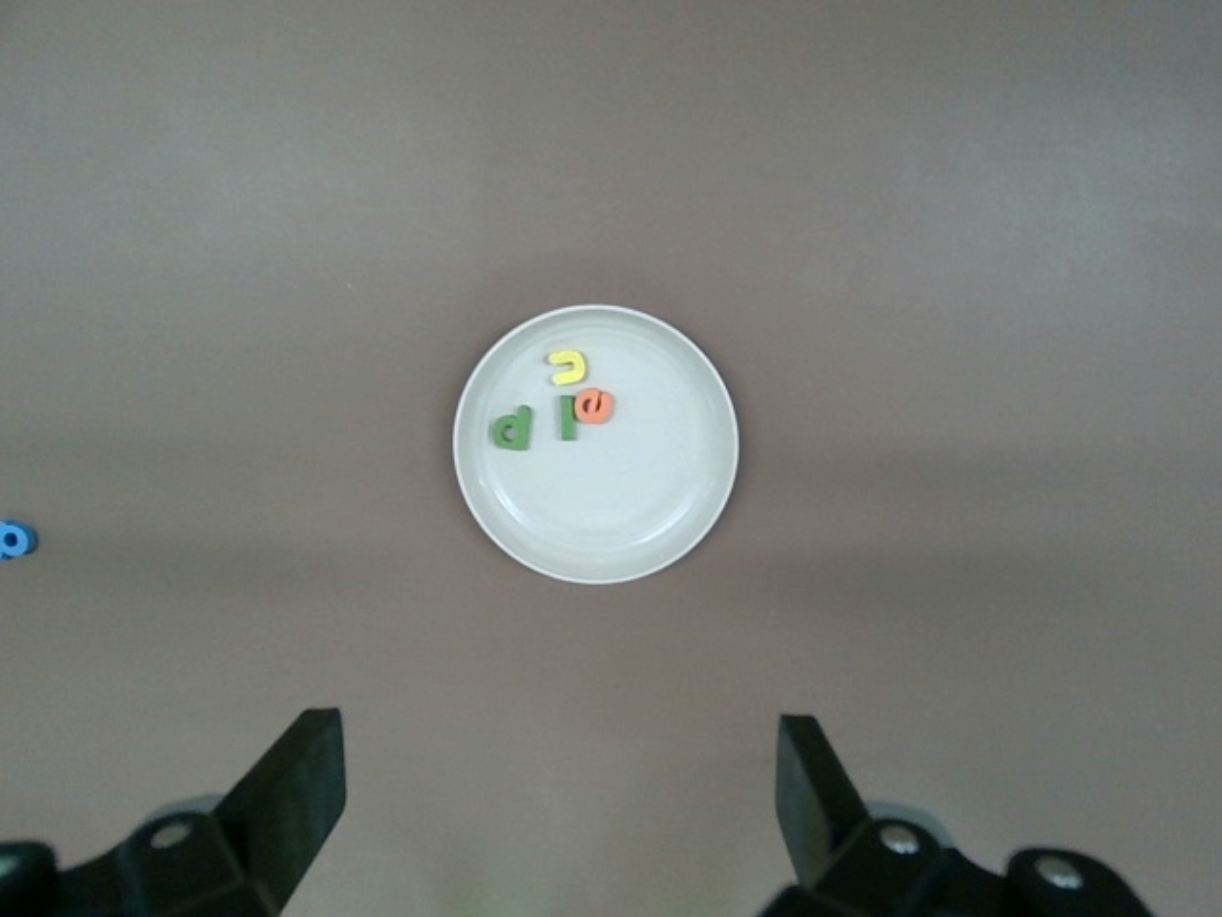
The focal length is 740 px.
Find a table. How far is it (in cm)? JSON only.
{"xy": [955, 230], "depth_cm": 50.2}
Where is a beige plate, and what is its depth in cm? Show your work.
Location: (632, 518)
Endpoints: (453, 445), (739, 445)
Size in pixels = 739 - 453 = 286 px
Actual size ≈ 19.9 cm
Depth = focal length × actual size / size in pixels = 740 × 19.9 / 286 = 51.5 cm
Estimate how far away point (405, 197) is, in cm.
49.9
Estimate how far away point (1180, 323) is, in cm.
51.4
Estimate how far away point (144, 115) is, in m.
0.489
